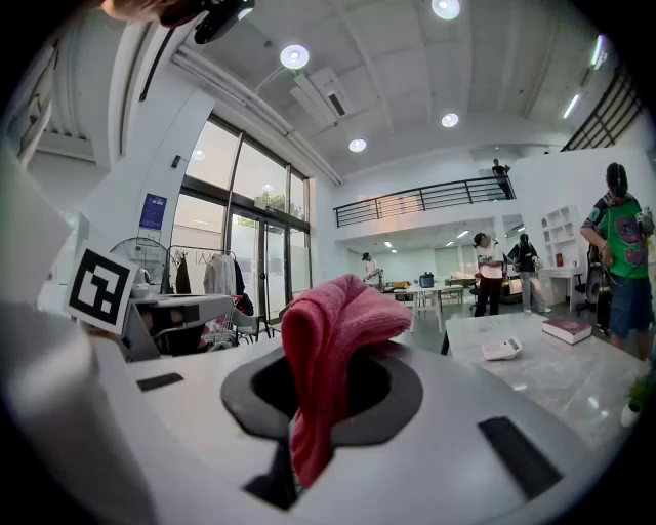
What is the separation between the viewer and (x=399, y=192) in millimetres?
4660

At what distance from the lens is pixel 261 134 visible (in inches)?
123.66

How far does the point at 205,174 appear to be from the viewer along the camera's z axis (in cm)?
241.6

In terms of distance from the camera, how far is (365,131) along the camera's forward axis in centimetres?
439.4

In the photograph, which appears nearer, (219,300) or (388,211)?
(219,300)

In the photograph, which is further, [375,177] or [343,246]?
[343,246]

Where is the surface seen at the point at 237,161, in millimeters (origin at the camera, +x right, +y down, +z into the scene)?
(-2028, -2152, 2901)

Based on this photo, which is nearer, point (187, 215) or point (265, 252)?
point (187, 215)

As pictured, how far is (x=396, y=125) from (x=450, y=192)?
9.457 ft

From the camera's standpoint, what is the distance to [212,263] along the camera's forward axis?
2198 millimetres

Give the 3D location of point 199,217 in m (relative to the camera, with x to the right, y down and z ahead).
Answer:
(-2.405, -0.726, 2.395)

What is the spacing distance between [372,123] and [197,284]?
6409mm

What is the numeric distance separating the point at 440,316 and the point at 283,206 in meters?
4.399

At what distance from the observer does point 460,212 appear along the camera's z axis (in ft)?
11.823

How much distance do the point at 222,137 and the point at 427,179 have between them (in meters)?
5.989

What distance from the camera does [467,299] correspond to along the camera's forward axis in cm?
375.7

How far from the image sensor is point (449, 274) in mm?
6950
